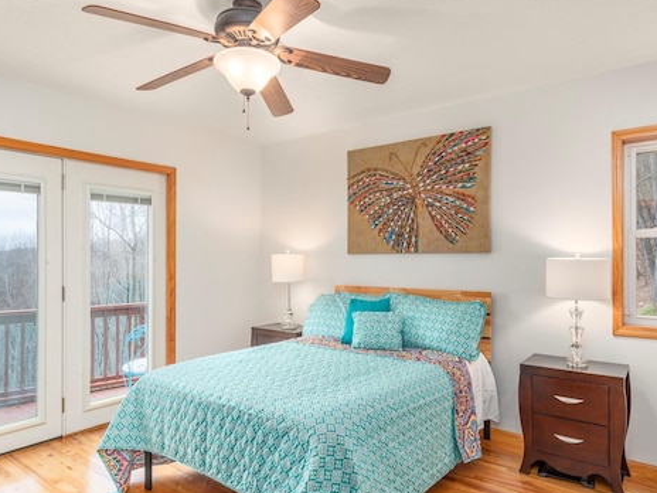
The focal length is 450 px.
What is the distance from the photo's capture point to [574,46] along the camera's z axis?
2.59 metres

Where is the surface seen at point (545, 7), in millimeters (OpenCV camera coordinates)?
(1058, -1156, 2207)

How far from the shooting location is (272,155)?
484cm

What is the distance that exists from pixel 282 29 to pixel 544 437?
264 cm

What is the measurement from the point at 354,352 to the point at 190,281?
6.19ft

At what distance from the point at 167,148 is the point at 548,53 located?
10.1 ft

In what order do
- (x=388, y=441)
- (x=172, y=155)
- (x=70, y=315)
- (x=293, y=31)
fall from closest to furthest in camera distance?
(x=388, y=441)
(x=293, y=31)
(x=70, y=315)
(x=172, y=155)

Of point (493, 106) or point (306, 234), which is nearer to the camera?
point (493, 106)

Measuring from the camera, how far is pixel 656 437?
265 cm

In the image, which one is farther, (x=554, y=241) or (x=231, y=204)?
(x=231, y=204)

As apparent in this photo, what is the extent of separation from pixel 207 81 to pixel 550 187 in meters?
2.48

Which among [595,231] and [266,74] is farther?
[595,231]

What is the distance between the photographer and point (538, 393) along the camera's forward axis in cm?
268

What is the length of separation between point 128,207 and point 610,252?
11.9 ft

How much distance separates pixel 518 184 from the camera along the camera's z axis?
3242 mm

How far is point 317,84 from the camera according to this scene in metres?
3.23

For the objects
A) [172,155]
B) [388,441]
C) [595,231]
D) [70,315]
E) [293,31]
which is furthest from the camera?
[172,155]

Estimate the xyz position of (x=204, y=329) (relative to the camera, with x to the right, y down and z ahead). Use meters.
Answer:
(-1.18, 0.80, 4.35)

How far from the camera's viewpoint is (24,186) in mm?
3276

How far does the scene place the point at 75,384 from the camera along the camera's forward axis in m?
3.49

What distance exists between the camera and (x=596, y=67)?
9.36 feet

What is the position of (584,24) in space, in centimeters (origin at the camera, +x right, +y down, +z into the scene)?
(134, -115, 236)

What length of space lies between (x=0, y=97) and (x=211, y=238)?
75.1 inches
